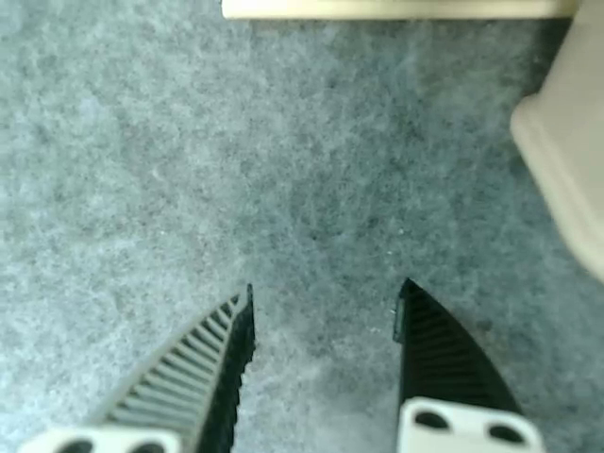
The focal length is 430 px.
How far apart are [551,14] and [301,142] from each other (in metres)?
0.079

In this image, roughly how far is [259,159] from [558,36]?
0.095 metres

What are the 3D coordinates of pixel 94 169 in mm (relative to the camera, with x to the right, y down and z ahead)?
(-63, -18, 132)

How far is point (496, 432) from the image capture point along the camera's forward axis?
0.073 metres

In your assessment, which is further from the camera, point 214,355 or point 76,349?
point 76,349

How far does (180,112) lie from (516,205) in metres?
0.106

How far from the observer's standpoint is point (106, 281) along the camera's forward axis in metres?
0.136

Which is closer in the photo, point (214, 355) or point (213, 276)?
point (214, 355)

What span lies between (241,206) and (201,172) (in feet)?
0.052

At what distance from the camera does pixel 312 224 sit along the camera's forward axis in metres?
0.132

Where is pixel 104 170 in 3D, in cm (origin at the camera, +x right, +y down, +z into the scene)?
(-6.0, -1.8, 13.1)

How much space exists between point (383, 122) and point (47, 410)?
0.470 feet

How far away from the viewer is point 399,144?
0.424 feet

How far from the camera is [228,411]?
0.311ft

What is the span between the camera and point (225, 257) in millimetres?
134

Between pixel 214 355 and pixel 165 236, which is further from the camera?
pixel 165 236

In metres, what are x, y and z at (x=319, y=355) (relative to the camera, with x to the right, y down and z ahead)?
(0.006, 0.041, 0.137)

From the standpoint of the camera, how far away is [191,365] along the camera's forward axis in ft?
0.307

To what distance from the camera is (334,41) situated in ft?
0.413

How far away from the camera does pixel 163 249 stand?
134mm
